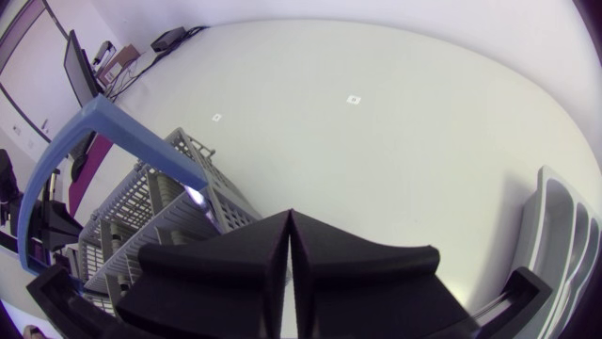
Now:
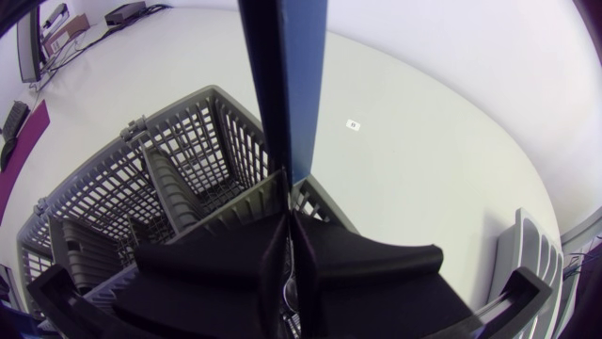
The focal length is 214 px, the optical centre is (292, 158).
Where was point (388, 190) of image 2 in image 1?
[382, 153]
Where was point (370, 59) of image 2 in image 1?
[379, 38]
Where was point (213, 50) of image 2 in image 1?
[243, 60]
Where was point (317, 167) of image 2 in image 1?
[317, 139]
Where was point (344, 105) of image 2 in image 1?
[348, 85]
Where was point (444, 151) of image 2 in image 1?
[454, 112]
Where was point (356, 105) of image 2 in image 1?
[360, 83]
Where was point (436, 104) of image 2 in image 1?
[449, 68]
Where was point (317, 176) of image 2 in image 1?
[316, 146]
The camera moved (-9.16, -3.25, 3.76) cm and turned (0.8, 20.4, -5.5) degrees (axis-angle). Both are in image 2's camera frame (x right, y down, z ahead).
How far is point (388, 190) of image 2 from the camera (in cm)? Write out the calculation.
Match in image 1: (382, 153)
Lens distortion: too large to triangulate
Depth by eye ~ 22.5 cm
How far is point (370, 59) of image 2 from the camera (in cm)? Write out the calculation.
Match in image 1: (379, 38)
Lens distortion: too large to triangulate
Depth by eye ~ 37.5 cm
